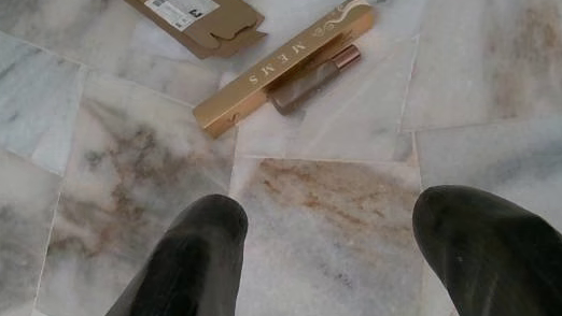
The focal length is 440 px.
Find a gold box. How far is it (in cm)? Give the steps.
Pixel: (218, 114)
Edges: (201, 125), (370, 6)
Apparent span = √((370 − 201)² + (125 − 6)²) = 207 px
Actual span ≈ 35.2 cm
Distance = focal length × actual span / apparent span = 440 × 35.2 / 207 = 74.8 cm
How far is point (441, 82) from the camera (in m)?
0.747
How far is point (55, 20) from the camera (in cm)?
90.8
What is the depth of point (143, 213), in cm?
78.3
